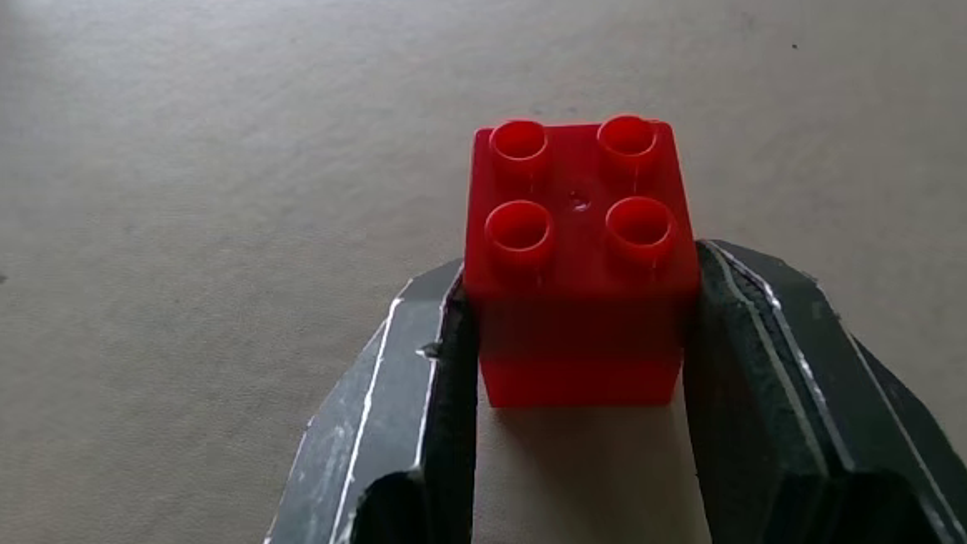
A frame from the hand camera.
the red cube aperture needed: 2.9 centimetres
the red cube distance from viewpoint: 8.5 centimetres
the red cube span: 4.2 centimetres
